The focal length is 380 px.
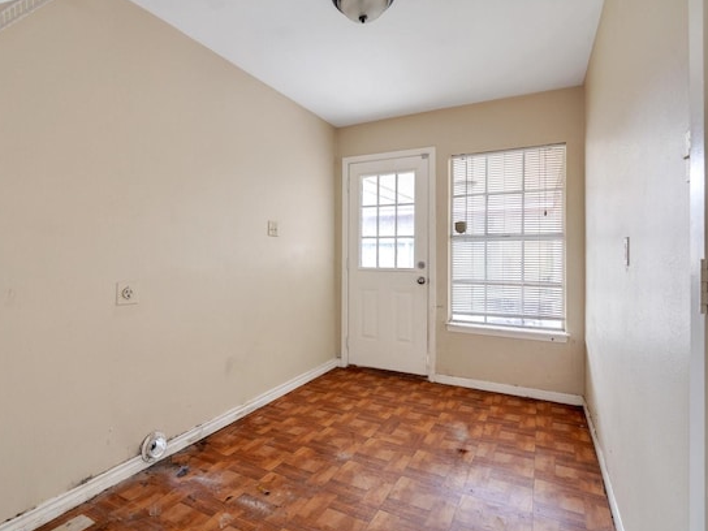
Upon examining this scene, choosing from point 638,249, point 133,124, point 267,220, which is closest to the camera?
point 638,249

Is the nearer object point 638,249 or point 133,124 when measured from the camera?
point 638,249

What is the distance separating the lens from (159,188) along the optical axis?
2.16 meters

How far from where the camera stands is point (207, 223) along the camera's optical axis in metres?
2.49

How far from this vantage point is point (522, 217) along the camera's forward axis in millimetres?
3335

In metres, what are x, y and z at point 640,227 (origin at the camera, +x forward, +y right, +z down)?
(1.36, 1.00, -0.13)

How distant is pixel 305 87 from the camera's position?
311 cm

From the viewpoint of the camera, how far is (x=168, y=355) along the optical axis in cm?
222

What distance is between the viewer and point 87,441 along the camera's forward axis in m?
1.81

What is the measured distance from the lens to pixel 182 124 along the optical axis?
7.56ft

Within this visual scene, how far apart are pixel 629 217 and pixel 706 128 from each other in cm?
81

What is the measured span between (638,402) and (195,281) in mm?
2313

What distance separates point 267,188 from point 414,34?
1.53 meters

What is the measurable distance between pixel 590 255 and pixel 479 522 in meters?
1.90

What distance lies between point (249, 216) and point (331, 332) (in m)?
1.69

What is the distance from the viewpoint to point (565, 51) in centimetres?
260

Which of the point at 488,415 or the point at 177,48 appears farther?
the point at 488,415

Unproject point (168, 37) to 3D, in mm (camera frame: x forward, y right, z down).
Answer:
(2199, -1116, -1371)

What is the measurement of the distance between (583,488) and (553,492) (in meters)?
0.17

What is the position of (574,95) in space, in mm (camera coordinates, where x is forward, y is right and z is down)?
(3127, 1781, -1379)

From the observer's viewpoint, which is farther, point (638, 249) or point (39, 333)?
point (39, 333)

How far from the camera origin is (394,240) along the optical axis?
381 cm

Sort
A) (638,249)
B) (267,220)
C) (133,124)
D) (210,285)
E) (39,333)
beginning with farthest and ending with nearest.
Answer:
(267,220)
(210,285)
(133,124)
(39,333)
(638,249)
